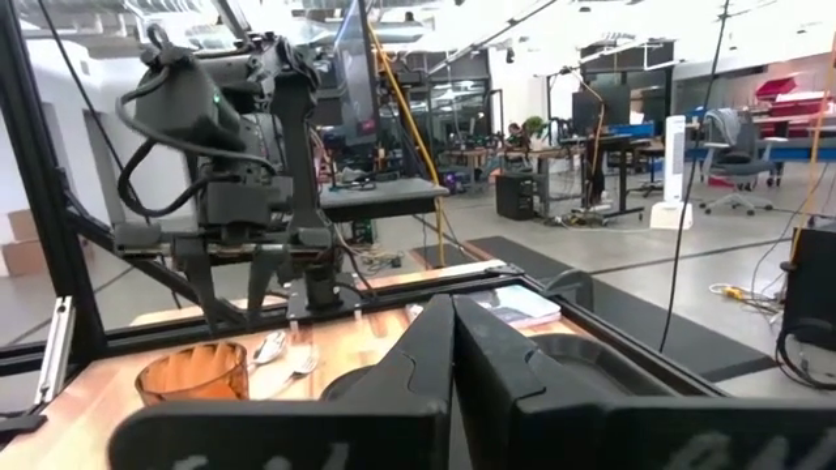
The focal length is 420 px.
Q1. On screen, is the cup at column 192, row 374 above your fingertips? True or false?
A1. False.

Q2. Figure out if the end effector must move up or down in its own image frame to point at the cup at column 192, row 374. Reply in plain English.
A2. As shown by the wrist cam, the gripper reaches the cup at column 192, row 374 in aim by moving down.

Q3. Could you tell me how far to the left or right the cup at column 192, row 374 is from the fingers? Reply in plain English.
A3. The horizontal offset in the image from the tool tip to the cup at column 192, row 374 is 23.0 cm to the left.

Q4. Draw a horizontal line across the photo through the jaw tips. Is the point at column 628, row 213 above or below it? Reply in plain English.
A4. The point at column 628, row 213 appears above the jaw tips in the photo.

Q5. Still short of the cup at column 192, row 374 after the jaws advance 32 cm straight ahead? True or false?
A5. False.

